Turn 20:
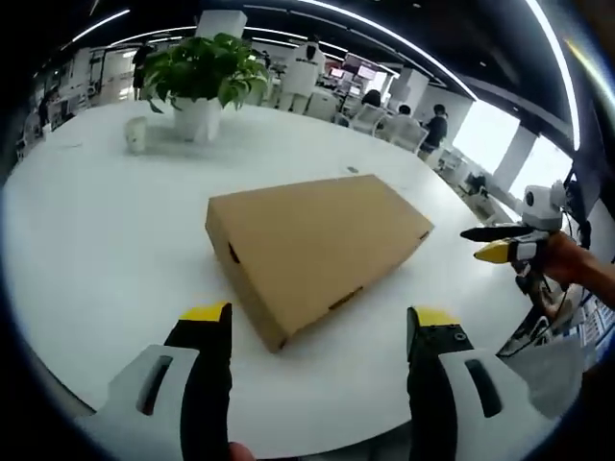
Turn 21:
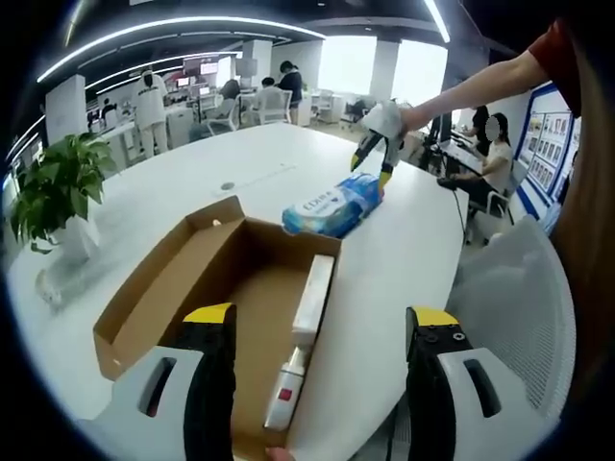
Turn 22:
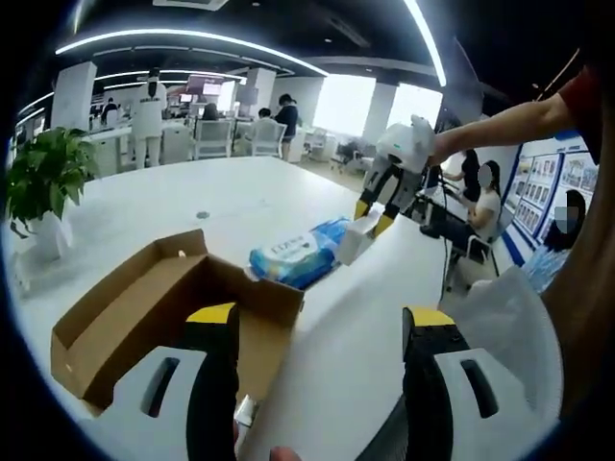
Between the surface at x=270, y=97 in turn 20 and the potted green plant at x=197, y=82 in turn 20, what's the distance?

123.9 in

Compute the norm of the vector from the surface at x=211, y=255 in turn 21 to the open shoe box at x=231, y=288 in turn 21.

2.9 in

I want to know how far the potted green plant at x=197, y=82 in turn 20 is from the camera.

12.7 in

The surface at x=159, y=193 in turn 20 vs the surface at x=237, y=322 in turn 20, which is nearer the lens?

the surface at x=237, y=322 in turn 20

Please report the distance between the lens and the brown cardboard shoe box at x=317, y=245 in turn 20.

7.4 in

